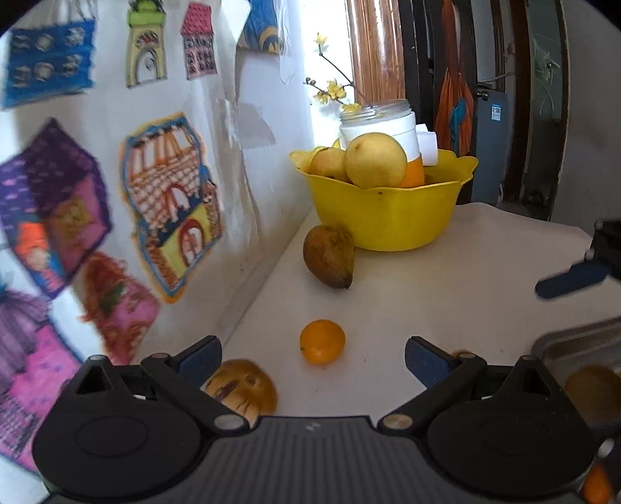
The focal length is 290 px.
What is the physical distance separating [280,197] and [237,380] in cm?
21.7

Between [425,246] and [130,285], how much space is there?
0.30m

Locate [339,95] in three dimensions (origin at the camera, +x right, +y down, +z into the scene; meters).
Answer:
(0.030, -0.204, 0.293)

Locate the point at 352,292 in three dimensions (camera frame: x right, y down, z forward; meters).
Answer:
(0.038, 0.022, 0.274)

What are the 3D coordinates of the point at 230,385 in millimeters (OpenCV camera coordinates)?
(-49, 68, 156)

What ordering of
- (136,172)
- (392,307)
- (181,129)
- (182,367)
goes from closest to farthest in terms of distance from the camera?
1. (182,367)
2. (136,172)
3. (181,129)
4. (392,307)

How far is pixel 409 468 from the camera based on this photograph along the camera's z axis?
0.134ft

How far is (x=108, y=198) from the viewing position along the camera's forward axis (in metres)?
0.11

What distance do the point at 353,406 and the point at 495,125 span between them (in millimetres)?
1820

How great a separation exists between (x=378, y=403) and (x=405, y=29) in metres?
0.65

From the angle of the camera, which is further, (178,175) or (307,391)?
(307,391)

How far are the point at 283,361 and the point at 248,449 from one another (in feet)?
0.57

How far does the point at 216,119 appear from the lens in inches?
7.17

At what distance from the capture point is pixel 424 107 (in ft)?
1.84

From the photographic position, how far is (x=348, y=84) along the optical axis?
0.31 meters

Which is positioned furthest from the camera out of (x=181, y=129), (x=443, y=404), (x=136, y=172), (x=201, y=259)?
(x=201, y=259)

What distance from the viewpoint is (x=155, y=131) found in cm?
13.2

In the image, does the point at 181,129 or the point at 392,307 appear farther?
the point at 392,307

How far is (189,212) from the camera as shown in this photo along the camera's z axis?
172 millimetres

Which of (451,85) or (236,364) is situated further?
(451,85)

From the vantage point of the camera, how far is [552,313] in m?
0.21

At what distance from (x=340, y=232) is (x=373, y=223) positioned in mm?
34

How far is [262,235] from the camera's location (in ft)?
0.95
